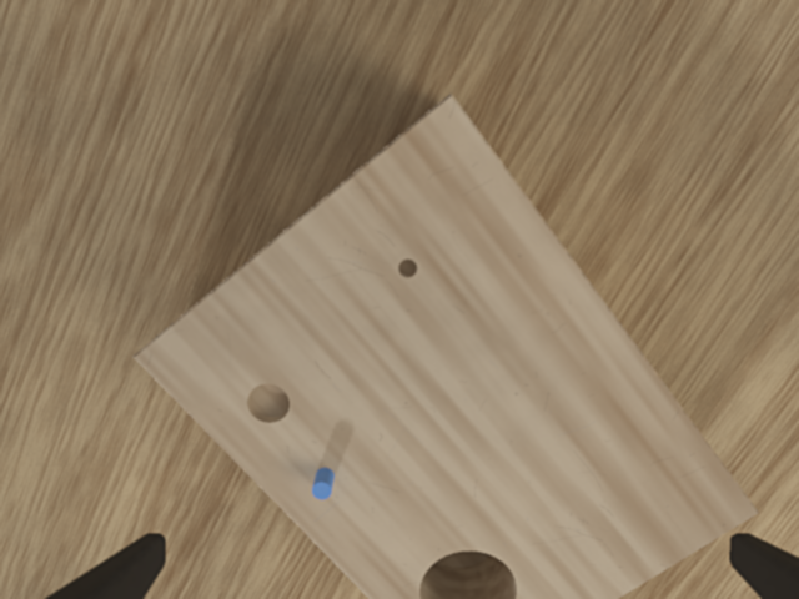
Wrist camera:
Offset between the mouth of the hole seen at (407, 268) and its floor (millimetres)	3
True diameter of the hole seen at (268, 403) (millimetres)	10
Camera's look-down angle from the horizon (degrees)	74
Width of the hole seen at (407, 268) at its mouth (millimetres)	4
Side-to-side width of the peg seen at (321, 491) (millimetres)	5
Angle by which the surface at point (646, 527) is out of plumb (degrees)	90
